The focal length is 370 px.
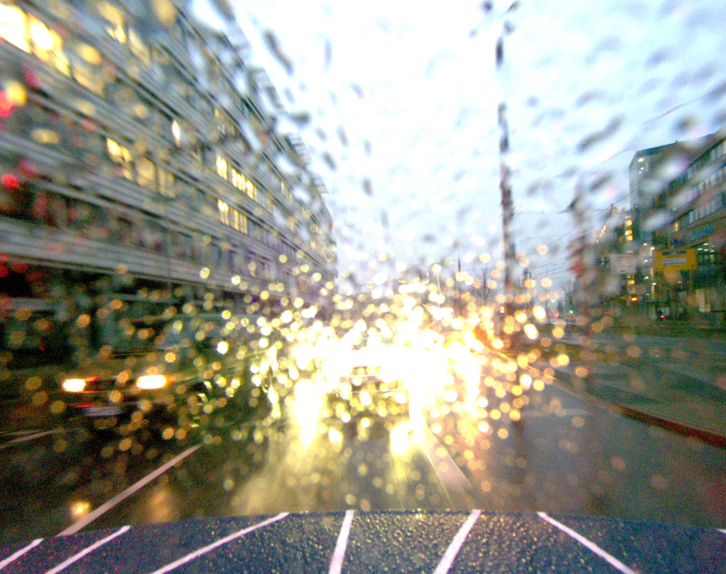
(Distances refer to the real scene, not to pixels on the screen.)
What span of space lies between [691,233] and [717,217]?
729 centimetres

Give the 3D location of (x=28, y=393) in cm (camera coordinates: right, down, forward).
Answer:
(-1073, 337, 1124)

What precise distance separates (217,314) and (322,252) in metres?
34.7

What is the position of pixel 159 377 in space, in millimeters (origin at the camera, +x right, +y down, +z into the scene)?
(-2891, 1278, 5059)

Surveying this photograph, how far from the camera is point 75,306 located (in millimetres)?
16428

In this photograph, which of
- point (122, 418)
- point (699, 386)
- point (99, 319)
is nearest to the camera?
point (122, 418)

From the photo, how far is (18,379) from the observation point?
44.9 ft

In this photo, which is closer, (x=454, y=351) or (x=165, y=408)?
(x=165, y=408)

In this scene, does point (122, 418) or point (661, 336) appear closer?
point (122, 418)

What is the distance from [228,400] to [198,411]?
992mm

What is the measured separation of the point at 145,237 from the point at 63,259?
7.31 metres

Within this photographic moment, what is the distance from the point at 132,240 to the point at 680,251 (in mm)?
46687

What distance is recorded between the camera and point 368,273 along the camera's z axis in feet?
23.1

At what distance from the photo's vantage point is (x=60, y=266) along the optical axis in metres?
14.5

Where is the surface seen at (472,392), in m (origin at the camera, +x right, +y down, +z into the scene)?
(2.35, 2.32, 8.07)

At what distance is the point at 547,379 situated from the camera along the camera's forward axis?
918 centimetres

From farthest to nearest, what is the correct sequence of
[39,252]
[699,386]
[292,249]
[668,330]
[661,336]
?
1. [292,249]
2. [668,330]
3. [661,336]
4. [39,252]
5. [699,386]

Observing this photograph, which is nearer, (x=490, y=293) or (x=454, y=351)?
(x=454, y=351)

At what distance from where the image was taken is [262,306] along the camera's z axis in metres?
34.3

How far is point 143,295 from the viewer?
20.0 m

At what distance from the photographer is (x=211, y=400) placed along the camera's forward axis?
19.8 ft

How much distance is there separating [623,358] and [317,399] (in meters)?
11.8

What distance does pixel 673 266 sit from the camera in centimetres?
3825
